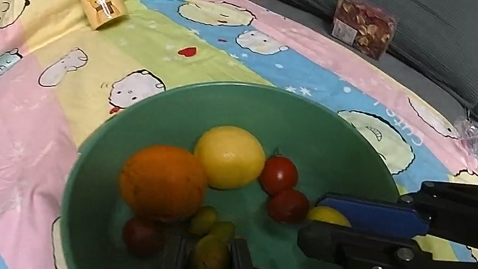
Estimate the distance that separates the yellow citrus fruit at column 232, row 157 and the green bowl at column 333, row 157. (in millimetres) Digits only.
80
Planning a pinch grasp: is the tomato at column 279, row 176 narrower than the 15 mm finger gap? Answer yes or no.
no
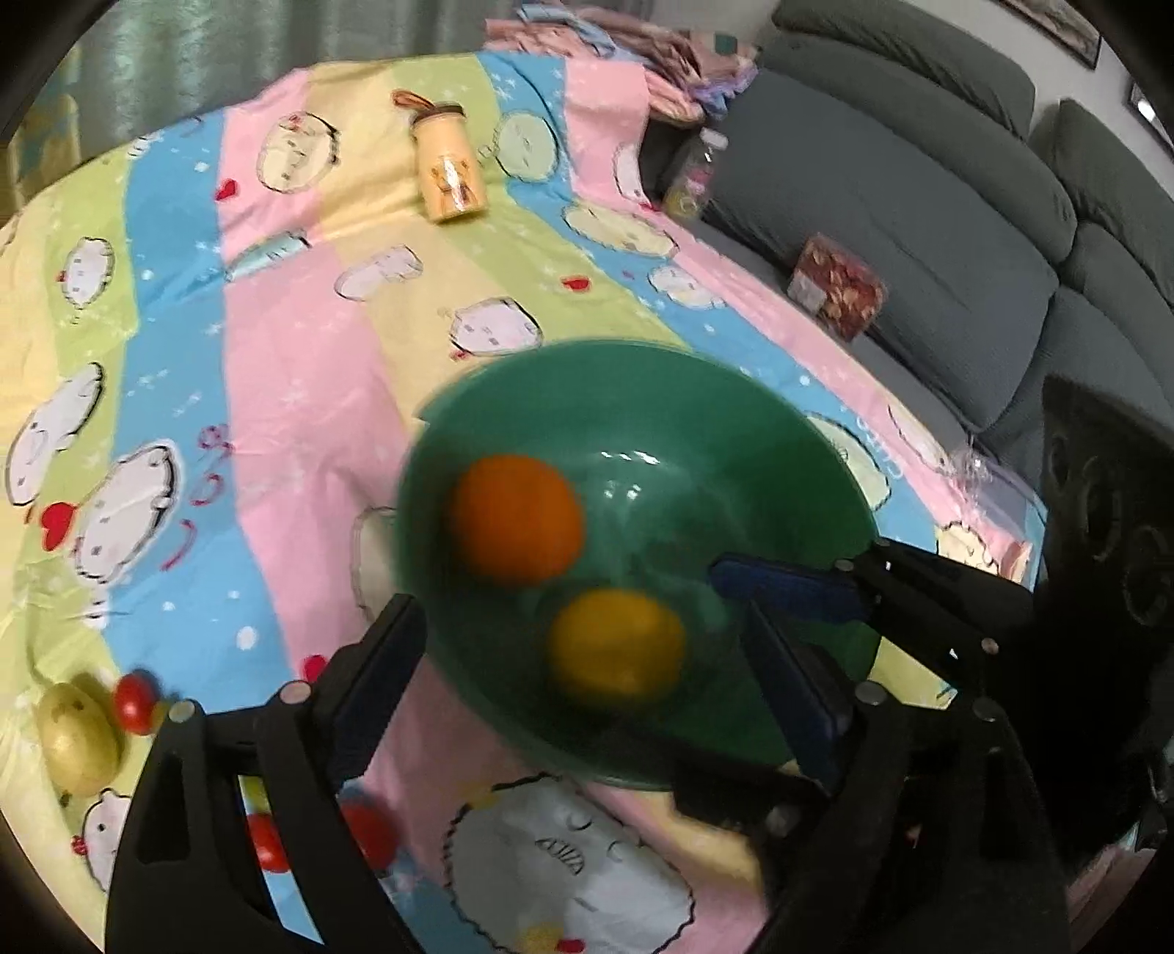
Estimate the distance that separates the orange at column 515, row 514 and the yellow-green fruit at column 617, row 647. (in millimetres) Digits only.
61
Planning a pinch grasp: is the orange at column 515, row 514 narrower than the 110 mm finger gap? Answer yes or no.
yes
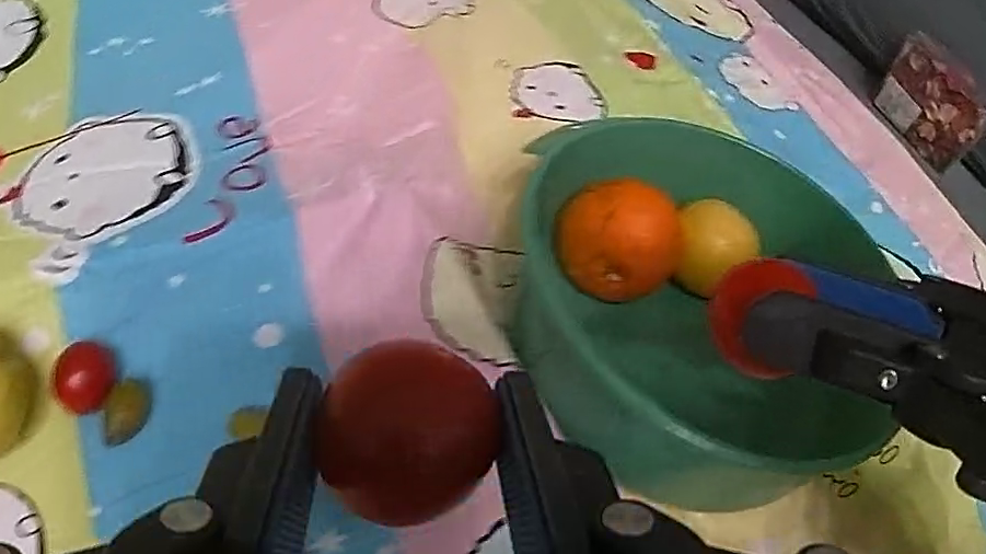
Estimate the distance that separates the dark red tomato at column 410, row 416 and the green bowl at column 684, row 436. (in millimetres) Digits only.
138
Planning a pinch grasp: is the dark red tomato at column 410, row 416 narrower than the 50 mm finger gap? Answer yes or no.
yes
